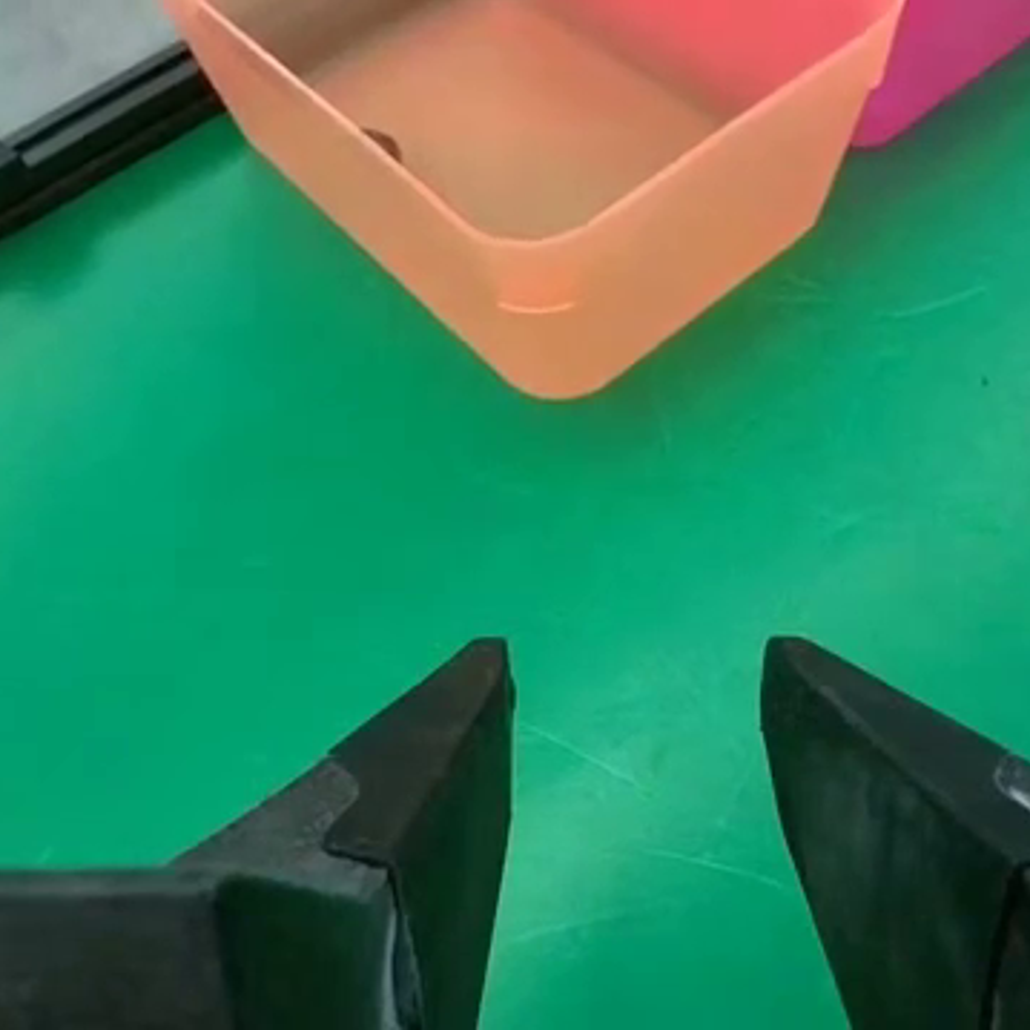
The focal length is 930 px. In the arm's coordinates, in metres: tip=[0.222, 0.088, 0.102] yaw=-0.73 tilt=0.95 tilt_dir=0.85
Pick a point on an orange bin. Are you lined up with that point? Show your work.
Orange bin: pixel (543, 170)
Where the gripper would land if lowered vertically: (607, 891)
Error right in the image ~ -0.015 m
Error up in the image ~ 0.218 m
Image right, in the arm's axes = (cos(yaw), sin(yaw)) = (cos(-0.73), sin(-0.73)) = (0.745, -0.667)
Image up, in the arm's axes = (-sin(yaw), cos(yaw)) = (0.667, 0.745)
Move = error right * image right + error up * image up = -0.015 * (0.745, -0.667) + 0.218 * (0.667, 0.745) = (0.134, 0.172) m
New position = tip + move = (0.222, 0.088) + (0.134, 0.172) = (0.356, 0.260) m
Distance to move = sqrt(0.134**2 + 0.172**2) = 0.218 m
Lined up (within 0.02 m)? 0.218 >= 0.02, so no
